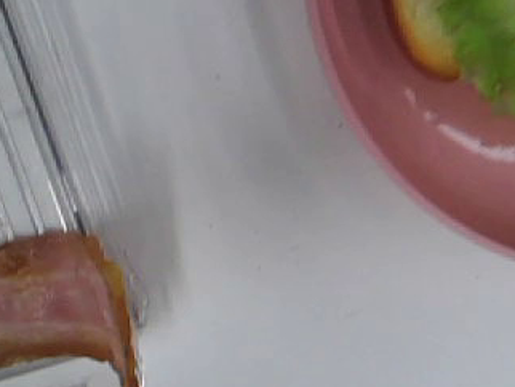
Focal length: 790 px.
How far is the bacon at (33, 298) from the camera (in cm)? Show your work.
True size ~ 4.8 cm
Endpoints: (23, 364), (45, 231)
Size in pixels = sqrt((45 - 23)**2 + (364 - 231)**2) = 135 px
Distance from the camera = focal length * true size / size in pixels = 790 * 4.8 / 135 = 28.1 cm
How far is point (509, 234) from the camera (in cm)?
27.3
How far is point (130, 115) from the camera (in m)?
0.280
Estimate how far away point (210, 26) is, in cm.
27.8
